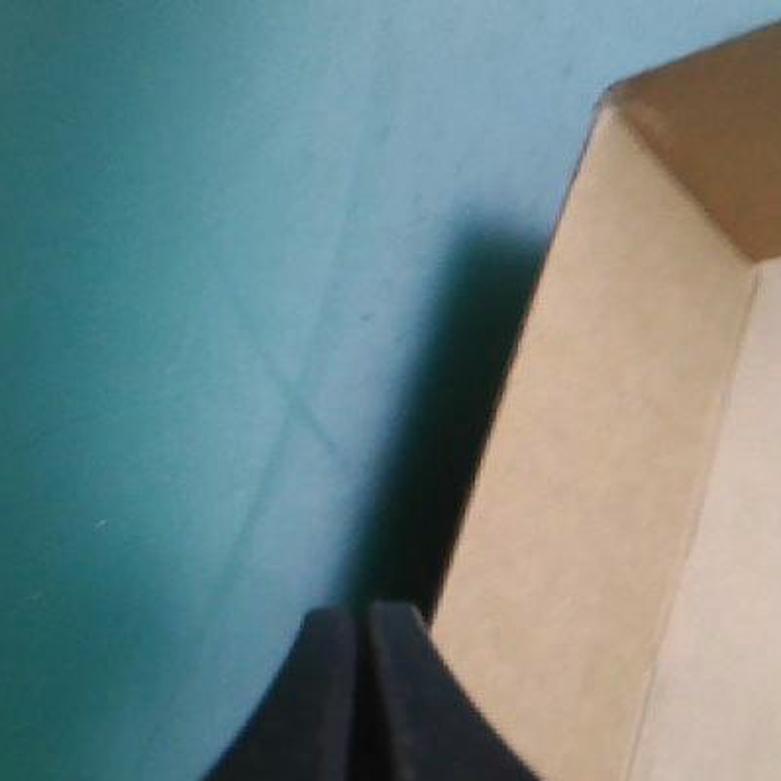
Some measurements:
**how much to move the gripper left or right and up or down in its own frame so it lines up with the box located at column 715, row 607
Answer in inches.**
The alignment correction needed for the box located at column 715, row 607 in the gripper frame is 4.5 in to the right and 3.6 in down.

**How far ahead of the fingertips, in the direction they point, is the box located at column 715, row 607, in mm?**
Depth-wise, along the approach, the box located at column 715, row 607 lies in front of the fingers by 163 mm.

